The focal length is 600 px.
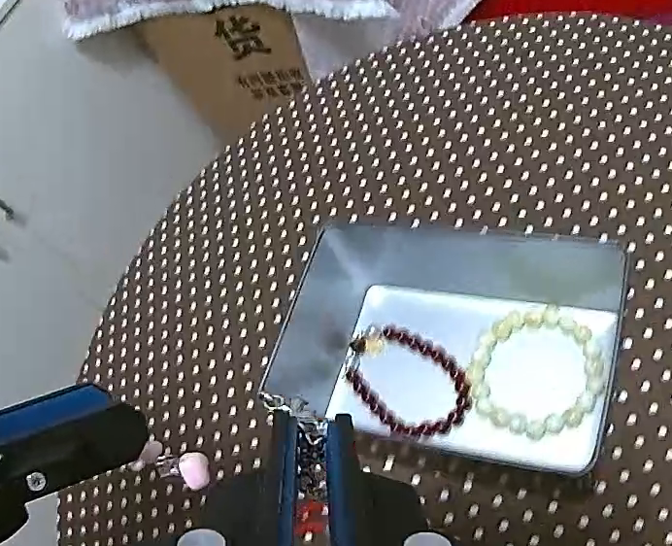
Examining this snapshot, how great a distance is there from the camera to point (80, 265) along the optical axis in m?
1.010

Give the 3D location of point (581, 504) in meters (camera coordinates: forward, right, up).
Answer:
(0.230, 0.107, -0.099)

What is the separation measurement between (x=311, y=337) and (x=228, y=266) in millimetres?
124

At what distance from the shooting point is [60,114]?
3.098ft

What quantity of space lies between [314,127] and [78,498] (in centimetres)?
29.6

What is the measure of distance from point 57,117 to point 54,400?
3.025 ft

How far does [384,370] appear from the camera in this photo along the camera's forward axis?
0.298 m

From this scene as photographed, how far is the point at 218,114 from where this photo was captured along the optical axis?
4.077 feet

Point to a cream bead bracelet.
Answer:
(543, 368)

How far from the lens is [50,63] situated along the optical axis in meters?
0.915

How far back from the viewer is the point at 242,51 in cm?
105.3

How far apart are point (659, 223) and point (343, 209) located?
18.6cm

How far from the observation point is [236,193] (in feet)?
1.357

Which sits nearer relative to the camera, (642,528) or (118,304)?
(642,528)

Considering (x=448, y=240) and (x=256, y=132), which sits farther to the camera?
(x=256, y=132)

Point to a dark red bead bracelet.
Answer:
(412, 378)

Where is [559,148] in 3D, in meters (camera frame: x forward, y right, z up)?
(0.326, 0.130, 0.072)

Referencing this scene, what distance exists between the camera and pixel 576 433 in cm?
24.4

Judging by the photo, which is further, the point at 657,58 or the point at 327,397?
the point at 657,58
